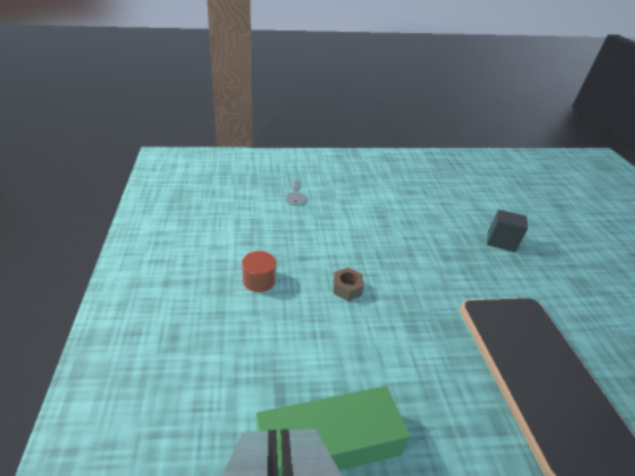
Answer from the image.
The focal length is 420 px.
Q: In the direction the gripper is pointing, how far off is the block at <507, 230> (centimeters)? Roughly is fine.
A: Approx. 31 centimetres.
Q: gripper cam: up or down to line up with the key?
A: Up.
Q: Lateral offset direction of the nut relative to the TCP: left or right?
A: right
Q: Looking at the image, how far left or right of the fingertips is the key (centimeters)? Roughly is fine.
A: Close to 3 centimetres to the right.
